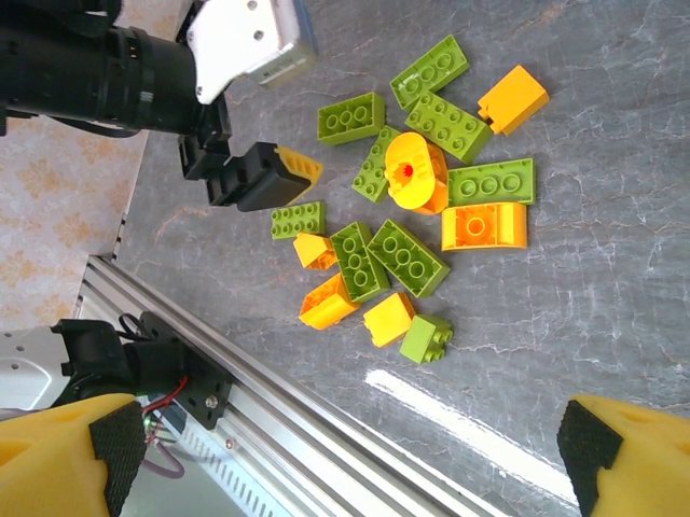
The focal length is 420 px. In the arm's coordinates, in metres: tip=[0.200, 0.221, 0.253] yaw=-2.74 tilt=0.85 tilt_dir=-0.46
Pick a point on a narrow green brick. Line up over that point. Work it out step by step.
Narrow green brick: pixel (449, 126)
Where the gripper would land: (561, 350)
Gap right in the image ~ -0.063 m
Gap up in the image ~ 0.170 m
Image right, in the arm's axes = (cos(yaw), sin(yaw)) = (cos(-2.74), sin(-2.74)) = (-0.920, -0.391)
Image up, in the arm's axes = (-sin(yaw), cos(yaw)) = (0.391, -0.920)
Move = gap right * image right + gap up * image up = -0.063 * (-0.920, -0.391) + 0.170 * (0.391, -0.920) = (0.124, -0.132) m
Target = tip + move = (0.200, 0.221) + (0.124, -0.132) = (0.324, 0.089) m
Length of the move = sqrt(0.124**2 + (-0.132)**2) = 0.181 m
Lined up before the move (within 0.02 m)? 0.181 >= 0.02, so no
